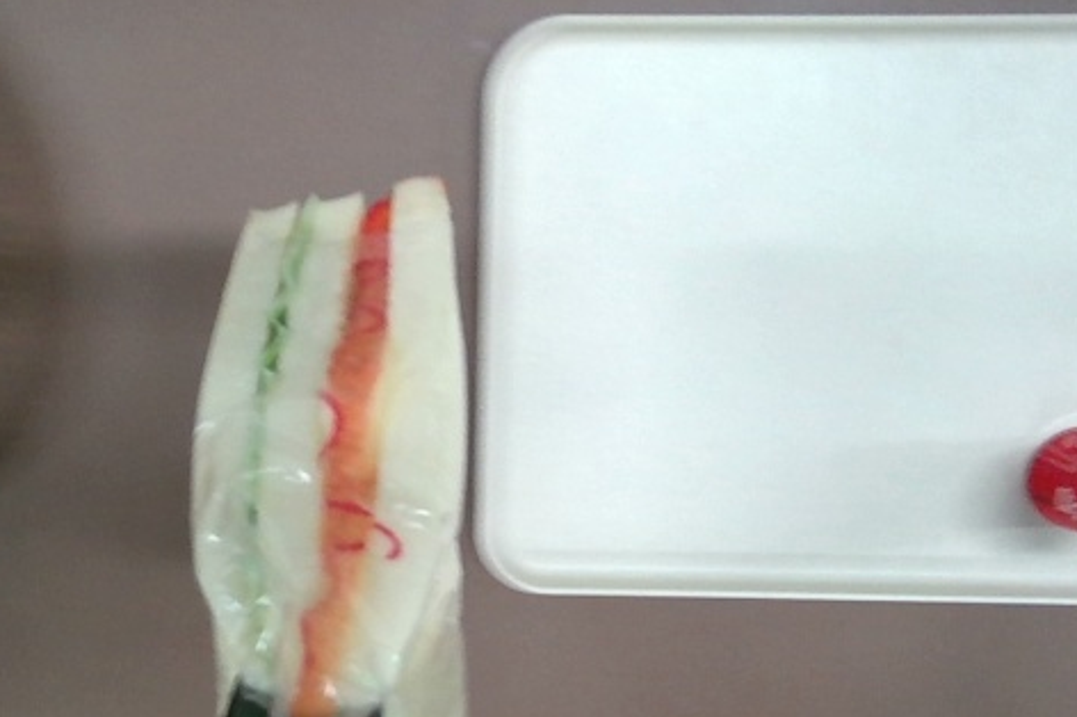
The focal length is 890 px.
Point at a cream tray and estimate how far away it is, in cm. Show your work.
Pixel: (779, 302)
Edge pixels: (808, 19), (808, 597)
Span in pixels = 597 - 19 = 578 px
Actual span ≈ 27.2 cm
Depth = focal length × actual span / span in pixels = 890 × 27.2 / 578 = 41.9 cm
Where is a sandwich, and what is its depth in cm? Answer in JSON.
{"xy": [331, 460], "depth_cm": 14.4}
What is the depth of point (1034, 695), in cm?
45.5
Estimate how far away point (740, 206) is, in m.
0.396
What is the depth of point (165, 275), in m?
0.419
